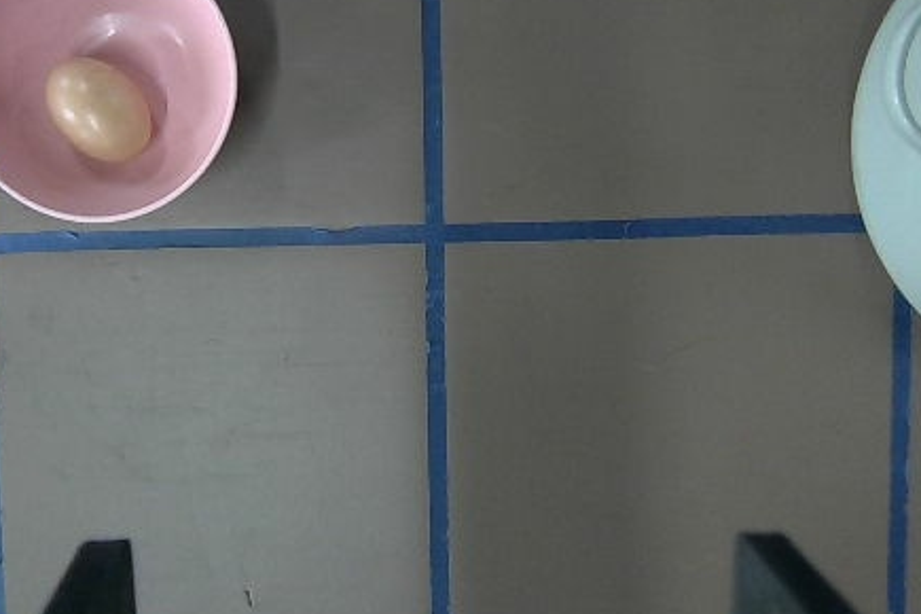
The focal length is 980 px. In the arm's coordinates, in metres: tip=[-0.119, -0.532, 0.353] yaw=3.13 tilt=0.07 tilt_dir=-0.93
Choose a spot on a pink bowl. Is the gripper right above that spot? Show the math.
Pink bowl: pixel (17, 121)
Spot straight below the gripper: (403, 283)
Offset right in the image ≈ -0.193 m
Offset up in the image ≈ 0.086 m
Image right, in the arm's axes = (cos(yaw), sin(yaw)) = (cos(3.13), sin(3.13)) = (-1.000, 0.012)
Image up, in the arm's axes = (-sin(yaw), cos(yaw)) = (-0.012, -1.000)
Move = offset right × image right + offset up × image up = -0.193 × (-1.000, 0.012) + 0.086 × (-0.012, -1.000) = (0.192, -0.088) m
Target = tip + move = (-0.119, -0.532) + (0.192, -0.088) = (0.073, -0.620) m
Length of the move = √(0.192² + (-0.088)²) = 0.211 m
Lined up (within 0.02 m)? 0.211 ≥ 0.02, so no
